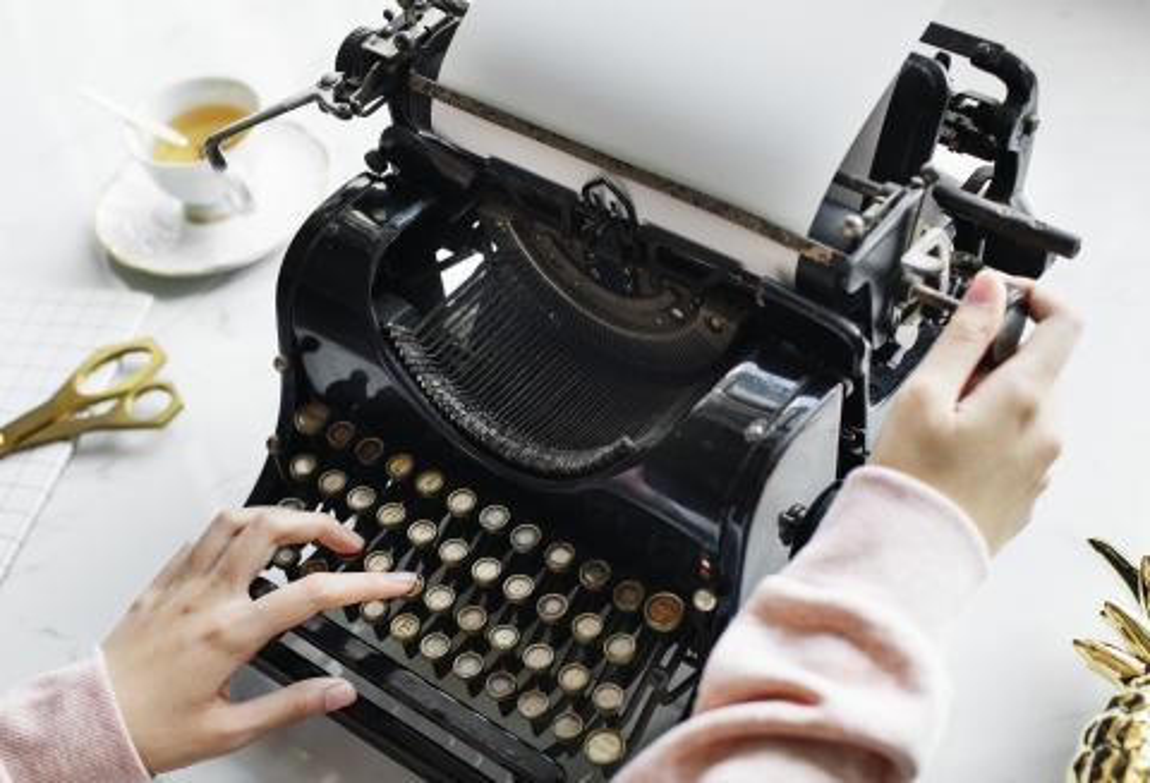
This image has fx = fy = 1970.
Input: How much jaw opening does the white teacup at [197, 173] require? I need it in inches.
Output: 3.3
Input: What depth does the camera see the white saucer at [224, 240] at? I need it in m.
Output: 1.187
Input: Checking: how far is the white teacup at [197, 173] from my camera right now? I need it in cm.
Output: 113.4
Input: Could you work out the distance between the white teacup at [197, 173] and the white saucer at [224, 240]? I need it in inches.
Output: 2.5
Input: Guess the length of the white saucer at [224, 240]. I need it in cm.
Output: 14.4
